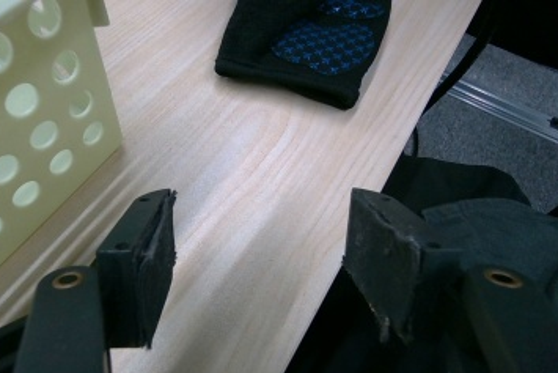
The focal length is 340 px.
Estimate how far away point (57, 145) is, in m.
0.109
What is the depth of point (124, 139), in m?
0.149
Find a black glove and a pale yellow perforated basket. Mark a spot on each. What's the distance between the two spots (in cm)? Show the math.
Black glove: at (299, 43), depth ≈ 17.3 cm
Pale yellow perforated basket: at (10, 131), depth ≈ 8.9 cm
Difference in the image plane ≈ 10.9 cm
Depth difference = 17.3 − 8.9 = 8.4 cm
Distance = √(difference in the image plane² + depth difference²) = √(10.9² + 8.4²) = 13.8 cm
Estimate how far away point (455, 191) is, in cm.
26.5
